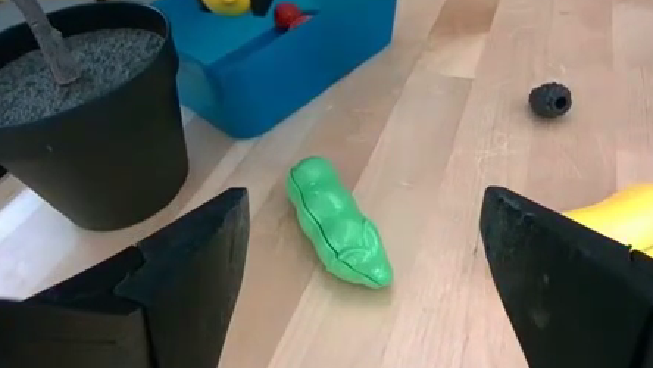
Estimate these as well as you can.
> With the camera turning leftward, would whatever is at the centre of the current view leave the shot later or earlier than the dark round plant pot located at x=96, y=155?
earlier
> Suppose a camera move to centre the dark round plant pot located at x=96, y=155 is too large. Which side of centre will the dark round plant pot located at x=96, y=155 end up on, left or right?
right
